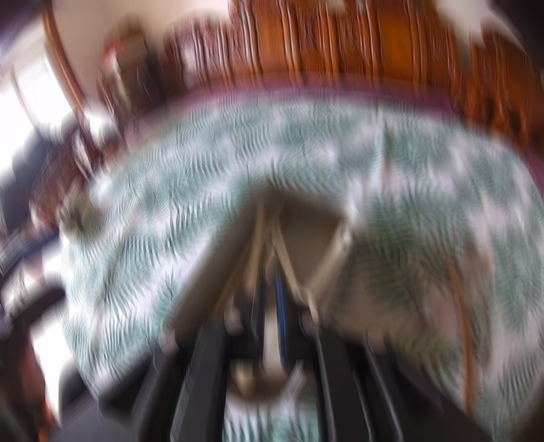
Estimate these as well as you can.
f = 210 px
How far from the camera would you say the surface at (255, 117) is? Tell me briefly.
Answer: 47.6 cm.
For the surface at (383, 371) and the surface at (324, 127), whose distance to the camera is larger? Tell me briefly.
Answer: The surface at (324, 127), by depth.
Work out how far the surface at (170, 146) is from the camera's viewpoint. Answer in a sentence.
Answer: Its depth is about 50.5 cm.
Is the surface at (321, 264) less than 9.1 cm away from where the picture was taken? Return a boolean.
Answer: False
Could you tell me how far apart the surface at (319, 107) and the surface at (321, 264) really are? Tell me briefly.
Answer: ~41.7 cm
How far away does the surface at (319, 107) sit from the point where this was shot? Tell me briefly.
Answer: Estimated at 44.8 cm.
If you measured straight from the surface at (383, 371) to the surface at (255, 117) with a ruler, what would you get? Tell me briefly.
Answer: Roughly 54.4 cm.
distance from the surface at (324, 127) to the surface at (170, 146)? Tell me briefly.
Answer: Approximately 41.1 cm.
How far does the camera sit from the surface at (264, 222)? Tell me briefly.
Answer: About 25.2 cm from the camera.
